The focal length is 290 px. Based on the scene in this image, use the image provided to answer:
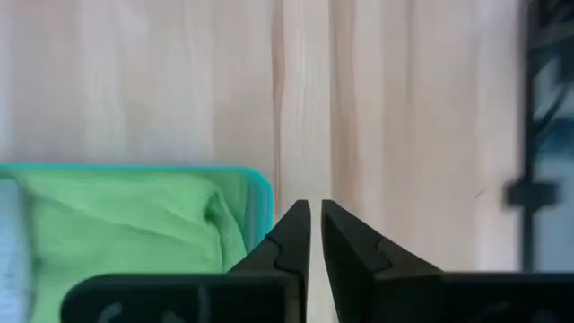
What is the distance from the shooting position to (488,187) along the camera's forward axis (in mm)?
269

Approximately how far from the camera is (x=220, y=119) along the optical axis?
22.7 centimetres

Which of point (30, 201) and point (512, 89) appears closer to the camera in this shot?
point (30, 201)

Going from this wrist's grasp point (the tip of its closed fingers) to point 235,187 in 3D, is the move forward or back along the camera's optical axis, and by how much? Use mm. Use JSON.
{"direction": "forward", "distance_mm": 117}

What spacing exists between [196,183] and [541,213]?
12.63 inches

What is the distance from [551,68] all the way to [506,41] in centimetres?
4.4

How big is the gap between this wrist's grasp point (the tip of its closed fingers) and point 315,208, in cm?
13.4

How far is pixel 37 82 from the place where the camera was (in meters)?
0.20

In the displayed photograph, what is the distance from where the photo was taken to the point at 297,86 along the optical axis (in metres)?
0.24

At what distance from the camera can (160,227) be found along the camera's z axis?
0.20m

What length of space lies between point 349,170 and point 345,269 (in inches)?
6.93

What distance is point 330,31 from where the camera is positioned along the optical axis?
0.24 meters

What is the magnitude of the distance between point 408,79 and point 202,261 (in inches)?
8.84

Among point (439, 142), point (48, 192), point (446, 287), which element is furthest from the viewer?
point (439, 142)

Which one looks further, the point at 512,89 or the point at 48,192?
the point at 512,89

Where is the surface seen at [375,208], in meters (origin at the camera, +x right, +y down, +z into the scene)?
(0.074, 0.038, 0.251)

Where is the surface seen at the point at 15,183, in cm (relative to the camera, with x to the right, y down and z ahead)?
(-15.5, 1.1, 16.3)

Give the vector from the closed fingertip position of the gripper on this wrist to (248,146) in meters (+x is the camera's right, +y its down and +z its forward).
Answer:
(-0.042, -0.033, 0.122)

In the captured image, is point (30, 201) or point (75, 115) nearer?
point (30, 201)

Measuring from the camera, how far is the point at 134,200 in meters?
0.19

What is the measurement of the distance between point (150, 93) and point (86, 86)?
0.04 meters

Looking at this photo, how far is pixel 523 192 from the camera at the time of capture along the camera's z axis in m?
0.28

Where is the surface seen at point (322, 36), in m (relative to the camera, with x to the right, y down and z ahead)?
(0.027, -0.105, 0.238)

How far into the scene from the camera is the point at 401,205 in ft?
0.84

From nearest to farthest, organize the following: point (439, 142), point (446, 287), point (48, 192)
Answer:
point (446, 287) → point (48, 192) → point (439, 142)

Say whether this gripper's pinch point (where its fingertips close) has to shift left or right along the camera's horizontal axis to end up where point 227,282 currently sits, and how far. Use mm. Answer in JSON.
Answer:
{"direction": "left", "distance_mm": 18}

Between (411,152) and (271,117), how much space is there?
0.13m
